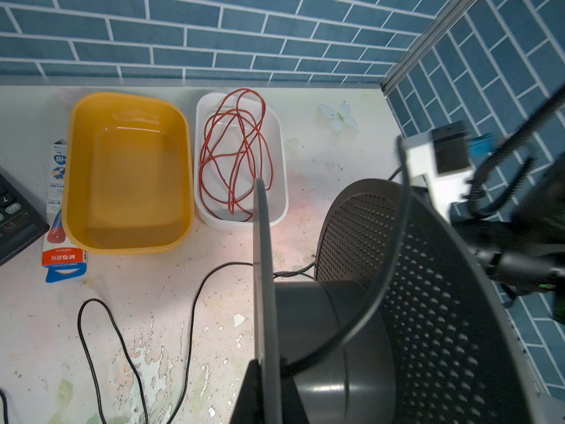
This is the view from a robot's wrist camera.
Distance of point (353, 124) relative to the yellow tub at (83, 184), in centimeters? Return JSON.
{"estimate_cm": 62.5}
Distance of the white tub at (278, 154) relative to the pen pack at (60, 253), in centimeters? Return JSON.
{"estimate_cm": 38.1}
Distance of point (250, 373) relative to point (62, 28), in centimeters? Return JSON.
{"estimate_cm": 56.3}
